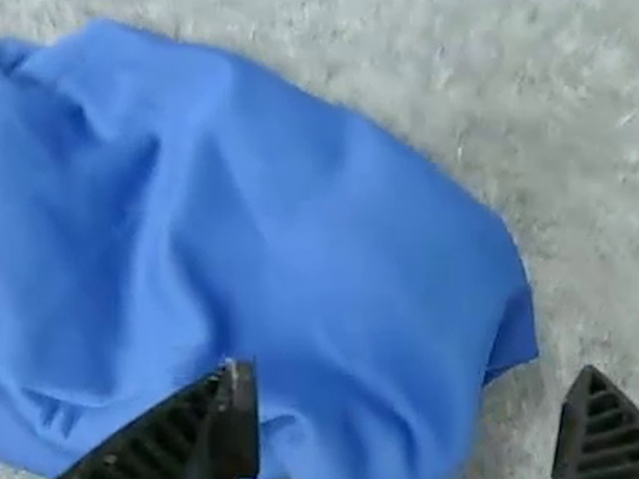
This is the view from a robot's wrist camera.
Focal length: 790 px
Give the 3D distance separating the spot at 251,166 and the spot at 335,30. [millimetres] Roughly is fine. -> 113
Is the spot at 251,166 or is the spot at 335,30 the farther one from the camera? -> spot at 335,30
depth from camera for the spot at 115,178
[millimetres] Roughly is fine. -> 262
Compute the depth of the spot at 286,319 in camera coordinates. [millimetres] Roughly is fine. -> 256
Let me know the depth of the spot at 594,111. [millimetres] Roughly is fine. -> 355
Depth of the spot at 94,398 from the viewer (millimetres)? Roughly is fine. -> 238
For this image, determine the depth of the spot at 601,261. [millimetres] Roughly is fine. -> 338
